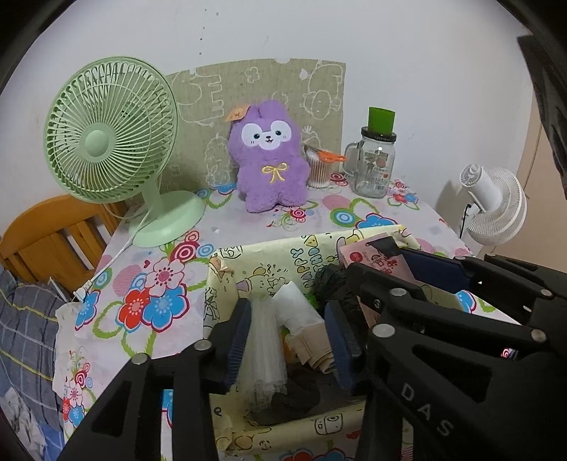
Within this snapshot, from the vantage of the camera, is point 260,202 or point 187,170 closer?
point 260,202

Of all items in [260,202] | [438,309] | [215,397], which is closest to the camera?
[438,309]

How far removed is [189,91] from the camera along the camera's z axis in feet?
1.064

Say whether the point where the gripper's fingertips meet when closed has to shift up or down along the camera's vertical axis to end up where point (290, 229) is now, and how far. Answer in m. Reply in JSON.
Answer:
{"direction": "up", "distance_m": 0.066}

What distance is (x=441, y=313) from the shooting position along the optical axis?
0.061 meters

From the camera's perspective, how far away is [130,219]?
40.3 centimetres

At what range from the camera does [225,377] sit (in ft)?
0.212

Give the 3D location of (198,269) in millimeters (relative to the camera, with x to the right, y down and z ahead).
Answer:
(-127, 31, 299)

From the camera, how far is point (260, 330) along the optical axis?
0.546 feet

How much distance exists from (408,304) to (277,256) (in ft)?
0.438

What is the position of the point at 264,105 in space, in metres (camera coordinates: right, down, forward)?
(-0.043, -0.282, 0.364)

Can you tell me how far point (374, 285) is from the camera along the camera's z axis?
102mm

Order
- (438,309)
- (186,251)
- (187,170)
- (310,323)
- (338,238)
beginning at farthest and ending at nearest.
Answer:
(187,170), (186,251), (338,238), (310,323), (438,309)

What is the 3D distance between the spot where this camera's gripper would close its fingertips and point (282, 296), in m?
0.066

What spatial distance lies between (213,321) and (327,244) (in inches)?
4.71

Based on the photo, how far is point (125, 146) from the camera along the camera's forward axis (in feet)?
0.635

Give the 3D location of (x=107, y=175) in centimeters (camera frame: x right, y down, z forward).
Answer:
(-23.5, -9.5, 20.3)

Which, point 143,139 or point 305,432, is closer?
point 305,432

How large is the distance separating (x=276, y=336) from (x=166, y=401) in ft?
0.485

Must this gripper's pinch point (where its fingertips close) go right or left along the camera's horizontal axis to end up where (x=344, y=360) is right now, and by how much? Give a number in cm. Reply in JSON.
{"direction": "right", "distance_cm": 2.3}

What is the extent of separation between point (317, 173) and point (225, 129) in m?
0.218

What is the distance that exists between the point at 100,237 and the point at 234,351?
0.660m

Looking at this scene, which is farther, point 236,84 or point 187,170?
point 187,170

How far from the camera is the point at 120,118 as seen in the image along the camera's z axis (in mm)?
165

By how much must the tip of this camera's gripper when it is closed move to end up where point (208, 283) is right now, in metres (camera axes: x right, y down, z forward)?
(-0.058, -0.008, 0.026)

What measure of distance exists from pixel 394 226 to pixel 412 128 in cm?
46.9

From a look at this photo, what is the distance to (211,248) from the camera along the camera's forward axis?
0.330 metres
